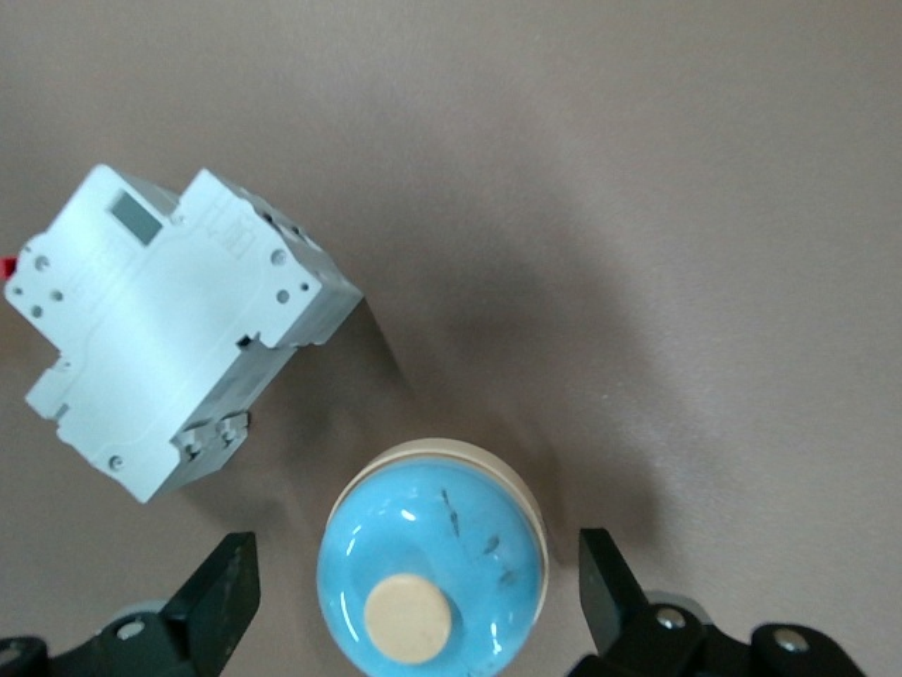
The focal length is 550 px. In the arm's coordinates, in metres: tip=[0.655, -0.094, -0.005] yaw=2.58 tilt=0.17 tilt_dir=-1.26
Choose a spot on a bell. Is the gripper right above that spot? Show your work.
Bell: pixel (430, 564)
Where the gripper would land: (418, 539)
Error right in the picture ≈ 0.010 m
Error up in the picture ≈ 0.009 m, ignoring height (the point only appears below the landing spot because of the viewpoint)
Picture right, in the arm's axes = (cos(yaw), sin(yaw)) = (cos(2.58), sin(2.58)) = (-0.846, 0.533)
Picture up, in the arm's axes = (-sin(yaw), cos(yaw)) = (-0.533, -0.846)
Move = error right * picture right + error up * picture up = 0.010 * (-0.846, 0.533) + 0.009 * (-0.533, -0.846) = (-0.013, -0.002) m
Target = tip + move = (0.655, -0.094) + (-0.013, -0.002) = (0.642, -0.096) m
Length of the move = sqrt((-0.013)^2 + (-0.002)^2) = 0.013 m
Lined up (within 0.02 m)? 0.013 < 0.02, so yes
